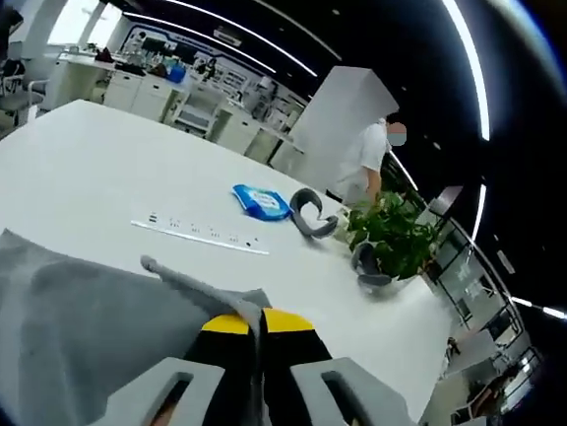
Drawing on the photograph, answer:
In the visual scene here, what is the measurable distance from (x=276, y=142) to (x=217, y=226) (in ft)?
12.498

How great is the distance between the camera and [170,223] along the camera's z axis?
337mm

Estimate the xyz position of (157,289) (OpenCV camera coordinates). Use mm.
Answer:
(-163, 101, 225)

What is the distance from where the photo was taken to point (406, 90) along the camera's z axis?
277.2cm

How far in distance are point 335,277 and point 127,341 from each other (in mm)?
509

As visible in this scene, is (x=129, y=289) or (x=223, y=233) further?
(x=223, y=233)

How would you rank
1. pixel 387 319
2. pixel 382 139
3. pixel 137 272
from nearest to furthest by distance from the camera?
pixel 137 272 < pixel 387 319 < pixel 382 139

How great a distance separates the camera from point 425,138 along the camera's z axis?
3544 millimetres

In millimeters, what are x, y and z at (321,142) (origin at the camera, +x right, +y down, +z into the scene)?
(612, -1107, 3140)

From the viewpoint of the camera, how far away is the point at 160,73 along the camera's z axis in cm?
217.9

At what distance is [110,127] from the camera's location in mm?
436

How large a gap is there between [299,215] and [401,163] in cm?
548.8

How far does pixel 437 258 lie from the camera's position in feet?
16.472

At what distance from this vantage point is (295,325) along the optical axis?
0.278 feet

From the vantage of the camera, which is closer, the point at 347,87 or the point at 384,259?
the point at 384,259

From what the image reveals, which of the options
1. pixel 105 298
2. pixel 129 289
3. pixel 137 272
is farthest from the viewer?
pixel 137 272

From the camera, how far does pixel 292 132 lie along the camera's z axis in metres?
3.789

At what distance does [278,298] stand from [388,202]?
0.593 m

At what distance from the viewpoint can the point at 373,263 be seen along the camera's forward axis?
2.227 ft

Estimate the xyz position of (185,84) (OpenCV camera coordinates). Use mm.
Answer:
(-1287, -1763, 2212)

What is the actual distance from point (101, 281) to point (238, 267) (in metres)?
0.235

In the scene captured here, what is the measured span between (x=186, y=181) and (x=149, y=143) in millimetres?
211
